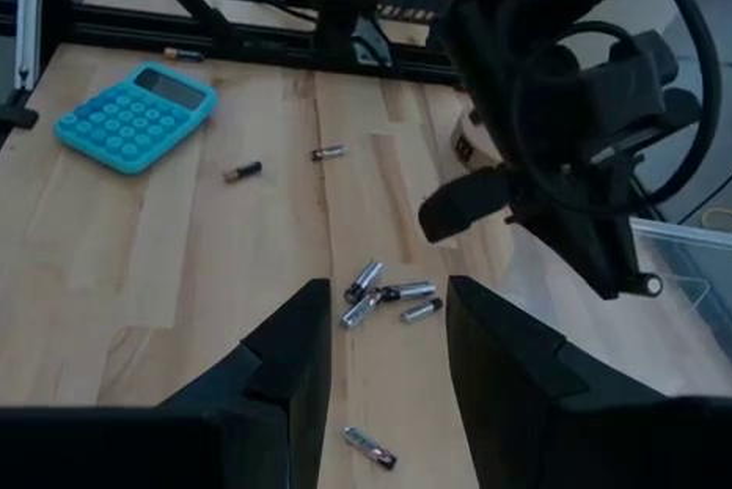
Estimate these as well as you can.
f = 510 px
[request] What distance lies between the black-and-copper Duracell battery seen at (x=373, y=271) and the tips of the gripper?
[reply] 14.8 inches
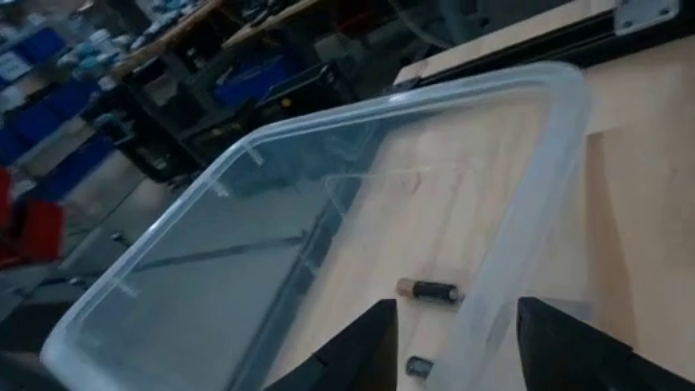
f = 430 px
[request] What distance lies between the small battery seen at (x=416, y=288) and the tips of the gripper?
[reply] 8.9 inches
